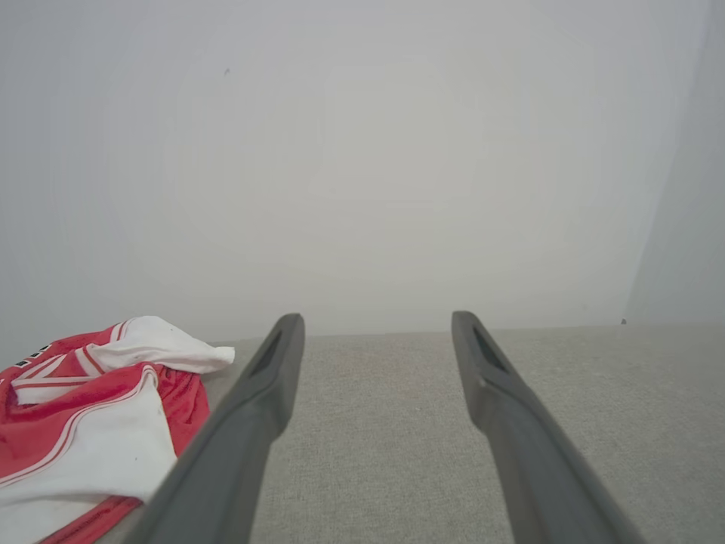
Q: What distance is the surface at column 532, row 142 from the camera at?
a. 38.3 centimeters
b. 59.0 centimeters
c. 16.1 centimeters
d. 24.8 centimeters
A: b. 59.0 centimeters
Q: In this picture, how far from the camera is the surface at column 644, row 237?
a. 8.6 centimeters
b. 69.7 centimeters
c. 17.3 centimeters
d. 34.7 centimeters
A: b. 69.7 centimeters
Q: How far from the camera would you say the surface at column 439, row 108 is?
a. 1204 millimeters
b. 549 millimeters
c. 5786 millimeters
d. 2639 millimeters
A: b. 549 millimeters
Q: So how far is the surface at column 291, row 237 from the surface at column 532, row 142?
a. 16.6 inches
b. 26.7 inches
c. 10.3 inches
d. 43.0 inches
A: a. 16.6 inches
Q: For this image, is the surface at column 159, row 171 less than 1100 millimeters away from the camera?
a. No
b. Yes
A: b. Yes
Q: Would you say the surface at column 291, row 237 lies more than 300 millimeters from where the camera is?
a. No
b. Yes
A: b. Yes
